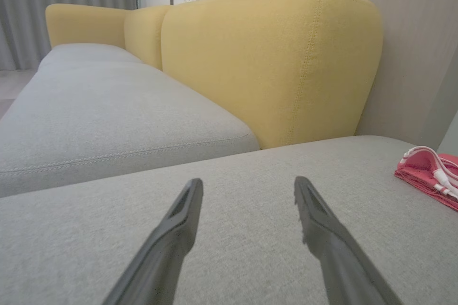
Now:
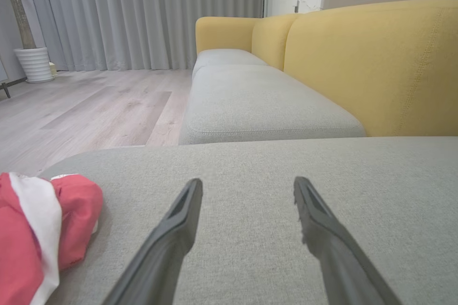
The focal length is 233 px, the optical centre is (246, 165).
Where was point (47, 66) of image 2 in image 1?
out of view
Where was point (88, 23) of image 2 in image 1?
out of view
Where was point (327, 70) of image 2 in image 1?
[208, 68]
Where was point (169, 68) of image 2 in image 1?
[16, 68]
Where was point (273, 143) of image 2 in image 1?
[116, 186]
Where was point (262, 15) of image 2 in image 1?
[136, 8]
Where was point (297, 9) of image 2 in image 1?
[172, 2]
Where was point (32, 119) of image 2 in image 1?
out of view
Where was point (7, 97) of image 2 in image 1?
out of view
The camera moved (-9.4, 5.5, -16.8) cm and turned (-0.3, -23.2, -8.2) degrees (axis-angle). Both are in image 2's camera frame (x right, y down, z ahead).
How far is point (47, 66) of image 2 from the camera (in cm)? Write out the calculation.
In image 1: out of view, so can't triangulate
Depth by eye ~ 265.8 cm
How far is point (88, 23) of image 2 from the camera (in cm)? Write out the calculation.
In image 1: out of view, so can't triangulate
Depth by eye ~ 306.6 cm
